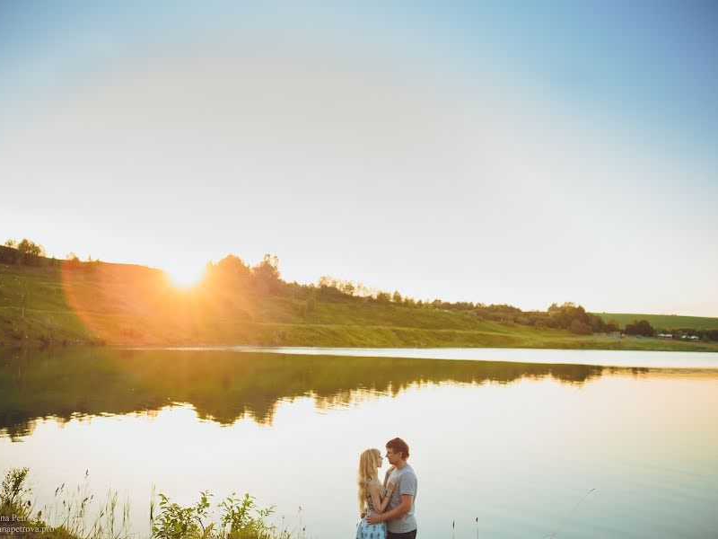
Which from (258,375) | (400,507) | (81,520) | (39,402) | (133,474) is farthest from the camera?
(258,375)

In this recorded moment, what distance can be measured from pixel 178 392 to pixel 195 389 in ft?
7.76

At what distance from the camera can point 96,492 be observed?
19.7 m

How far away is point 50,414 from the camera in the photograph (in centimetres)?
3269

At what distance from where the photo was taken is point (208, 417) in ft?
117

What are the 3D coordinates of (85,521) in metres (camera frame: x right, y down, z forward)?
(-7.86, 7.25, 16.44)

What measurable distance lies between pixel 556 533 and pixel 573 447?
15063 mm

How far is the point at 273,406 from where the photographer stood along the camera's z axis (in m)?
41.1

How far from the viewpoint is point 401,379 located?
6576 centimetres

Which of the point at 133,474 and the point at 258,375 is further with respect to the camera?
the point at 258,375

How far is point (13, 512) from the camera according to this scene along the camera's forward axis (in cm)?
1423

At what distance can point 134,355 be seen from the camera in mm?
76961

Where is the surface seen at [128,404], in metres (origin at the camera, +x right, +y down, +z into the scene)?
(-15.37, 9.04, 38.14)

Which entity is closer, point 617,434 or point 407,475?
point 407,475

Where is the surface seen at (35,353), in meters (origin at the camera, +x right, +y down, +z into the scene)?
(-38.98, 10.14, 68.93)

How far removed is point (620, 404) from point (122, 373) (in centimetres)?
4640

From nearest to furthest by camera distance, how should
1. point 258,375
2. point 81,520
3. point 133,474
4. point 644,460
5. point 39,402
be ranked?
point 81,520 < point 133,474 < point 644,460 < point 39,402 < point 258,375

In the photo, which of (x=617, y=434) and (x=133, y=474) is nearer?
(x=133, y=474)

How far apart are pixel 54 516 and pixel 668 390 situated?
210 feet

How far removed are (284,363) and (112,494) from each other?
58.6 metres

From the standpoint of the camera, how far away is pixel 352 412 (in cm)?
4050

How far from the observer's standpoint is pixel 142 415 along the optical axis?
34.8m

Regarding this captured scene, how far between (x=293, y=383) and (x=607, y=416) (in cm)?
2833
